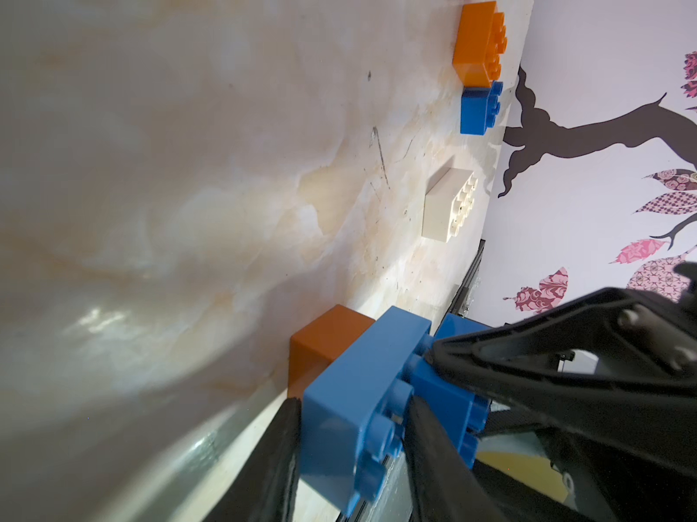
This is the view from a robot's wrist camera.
Query: Find how much deeper pixel x=461, y=41 is than pixel x=316, y=176 in this image.
Result: Approximately 0.087 m
